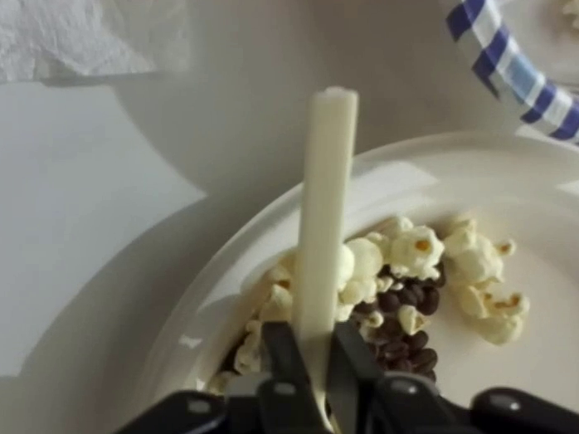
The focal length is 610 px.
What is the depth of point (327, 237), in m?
0.148
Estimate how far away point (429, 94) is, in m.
0.195
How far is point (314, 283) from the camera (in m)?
0.153
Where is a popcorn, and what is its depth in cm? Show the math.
Location: (417, 247)
Edge pixels: (390, 249), (441, 255)
Size in the image = √((441 - 390)² + (255 - 249)²) = 51 px
Real size ≈ 1.5 cm
Depth = focal length × real size / size in the image = 610 × 1.5 / 51 = 17.9 cm
